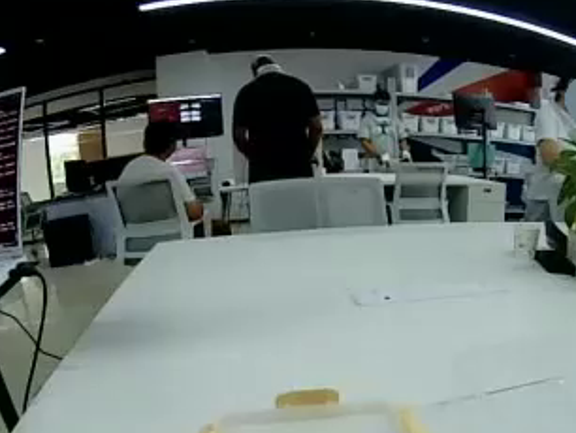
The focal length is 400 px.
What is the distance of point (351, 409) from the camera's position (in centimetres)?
35.2

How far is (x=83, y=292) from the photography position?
3.184 metres

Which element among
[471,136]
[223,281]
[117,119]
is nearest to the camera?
[223,281]

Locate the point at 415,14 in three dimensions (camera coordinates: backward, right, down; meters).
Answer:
(-4.898, 1.726, -2.922)

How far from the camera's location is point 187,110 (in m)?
3.362

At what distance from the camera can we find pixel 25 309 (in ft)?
9.238

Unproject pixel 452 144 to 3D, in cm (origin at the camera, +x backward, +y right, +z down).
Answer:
(-515.8, 225.7, -107.5)

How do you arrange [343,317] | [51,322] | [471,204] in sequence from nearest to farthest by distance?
[343,317]
[51,322]
[471,204]

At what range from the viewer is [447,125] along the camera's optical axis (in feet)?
17.340

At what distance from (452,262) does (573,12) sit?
500.5 cm

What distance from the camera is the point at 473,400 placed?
1.142 feet

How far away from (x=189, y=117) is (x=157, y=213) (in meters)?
1.367

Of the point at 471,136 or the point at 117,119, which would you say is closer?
the point at 471,136

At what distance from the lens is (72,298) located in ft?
10.007

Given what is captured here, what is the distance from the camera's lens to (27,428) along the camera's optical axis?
318 millimetres

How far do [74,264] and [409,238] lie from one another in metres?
4.165

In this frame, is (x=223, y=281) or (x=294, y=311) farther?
(x=223, y=281)

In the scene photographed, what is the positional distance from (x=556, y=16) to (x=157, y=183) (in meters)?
5.007

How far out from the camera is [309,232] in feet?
3.916

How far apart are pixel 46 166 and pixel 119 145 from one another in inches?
47.04

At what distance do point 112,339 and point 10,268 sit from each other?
0.195 m

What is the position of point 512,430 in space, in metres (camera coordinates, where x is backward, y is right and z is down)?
(-0.291, 0.215, 0.192)

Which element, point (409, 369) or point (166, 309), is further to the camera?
point (166, 309)
